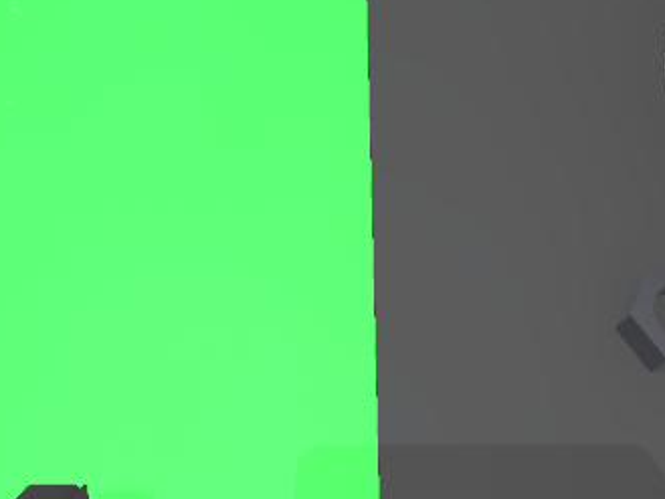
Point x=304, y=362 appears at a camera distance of 15 cm.
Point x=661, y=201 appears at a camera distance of 15 cm.
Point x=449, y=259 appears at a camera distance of 15 cm.
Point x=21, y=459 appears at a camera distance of 14 cm.
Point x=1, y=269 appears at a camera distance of 15 cm.
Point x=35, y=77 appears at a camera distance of 17 cm.
